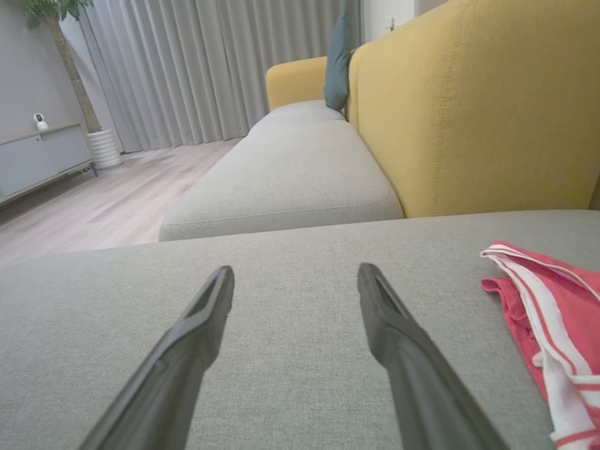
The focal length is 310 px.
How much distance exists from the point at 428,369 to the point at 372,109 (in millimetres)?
1113

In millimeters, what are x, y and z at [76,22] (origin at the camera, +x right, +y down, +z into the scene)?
(-2414, -2191, 3324)

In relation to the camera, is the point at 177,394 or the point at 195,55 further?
the point at 195,55

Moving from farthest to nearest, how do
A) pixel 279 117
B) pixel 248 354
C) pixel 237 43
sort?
pixel 237 43 → pixel 279 117 → pixel 248 354

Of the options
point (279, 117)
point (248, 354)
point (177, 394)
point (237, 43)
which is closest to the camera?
point (177, 394)

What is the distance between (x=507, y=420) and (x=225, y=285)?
0.20 meters

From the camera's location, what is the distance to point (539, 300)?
0.752 ft

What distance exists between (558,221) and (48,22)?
4.03m

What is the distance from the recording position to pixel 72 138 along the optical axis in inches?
105.53

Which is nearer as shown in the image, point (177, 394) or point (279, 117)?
point (177, 394)

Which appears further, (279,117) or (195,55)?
(195,55)

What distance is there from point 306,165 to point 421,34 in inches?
14.56

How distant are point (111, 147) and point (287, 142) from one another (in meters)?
2.87

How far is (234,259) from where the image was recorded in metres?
0.40

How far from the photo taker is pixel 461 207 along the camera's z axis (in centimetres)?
56.6

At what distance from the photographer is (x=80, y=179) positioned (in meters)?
2.93

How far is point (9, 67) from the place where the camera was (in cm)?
248.9

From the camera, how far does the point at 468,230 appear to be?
0.41 metres

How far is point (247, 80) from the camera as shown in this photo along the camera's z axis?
141.09 inches

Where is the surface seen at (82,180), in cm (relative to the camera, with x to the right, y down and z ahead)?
(-206.3, -41.9, 287.1)

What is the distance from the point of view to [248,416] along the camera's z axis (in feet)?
0.67

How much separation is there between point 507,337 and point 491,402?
0.06 m

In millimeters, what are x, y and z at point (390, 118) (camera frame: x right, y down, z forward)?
(225, -263, 790)
